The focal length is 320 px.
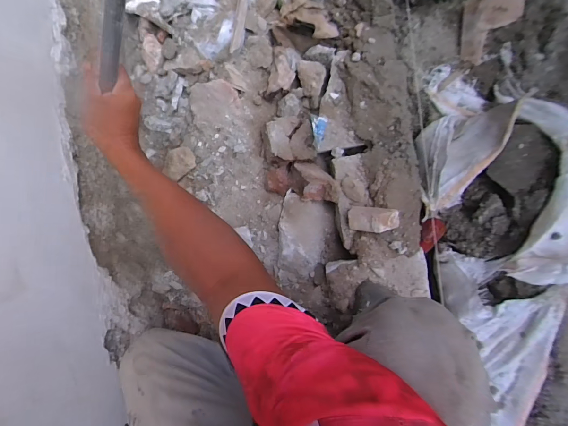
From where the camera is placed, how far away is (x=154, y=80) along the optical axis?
699 mm

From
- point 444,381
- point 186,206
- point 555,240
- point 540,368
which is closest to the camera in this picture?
point 444,381

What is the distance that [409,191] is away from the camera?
2.015ft

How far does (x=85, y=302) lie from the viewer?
52.2cm

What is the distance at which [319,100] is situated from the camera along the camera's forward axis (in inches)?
26.82

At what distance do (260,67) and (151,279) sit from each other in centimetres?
51.4

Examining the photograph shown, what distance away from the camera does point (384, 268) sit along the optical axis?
633mm

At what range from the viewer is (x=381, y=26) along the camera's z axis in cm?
60.7

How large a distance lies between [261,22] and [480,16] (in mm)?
446

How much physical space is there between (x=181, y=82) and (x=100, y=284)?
1.451 ft

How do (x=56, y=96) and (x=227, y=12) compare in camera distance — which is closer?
(x=56, y=96)

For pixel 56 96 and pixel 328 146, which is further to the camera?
pixel 328 146

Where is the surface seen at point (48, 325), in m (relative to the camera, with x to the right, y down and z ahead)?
(-0.327, 0.156, 0.448)

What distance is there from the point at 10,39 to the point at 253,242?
507 mm

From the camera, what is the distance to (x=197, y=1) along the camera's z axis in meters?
0.661

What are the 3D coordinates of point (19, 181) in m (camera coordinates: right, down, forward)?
(-0.355, -0.043, 0.435)

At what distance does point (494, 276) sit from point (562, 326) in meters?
0.132

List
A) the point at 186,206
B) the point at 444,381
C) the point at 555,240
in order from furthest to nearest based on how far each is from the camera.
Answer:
the point at 555,240 > the point at 186,206 > the point at 444,381

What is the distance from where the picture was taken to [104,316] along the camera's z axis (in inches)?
22.06

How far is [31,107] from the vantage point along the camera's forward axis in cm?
47.4

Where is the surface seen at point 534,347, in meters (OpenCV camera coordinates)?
(0.462, 0.249, 0.596)

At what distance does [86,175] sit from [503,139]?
0.758 m

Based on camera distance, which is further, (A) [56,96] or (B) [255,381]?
(A) [56,96]
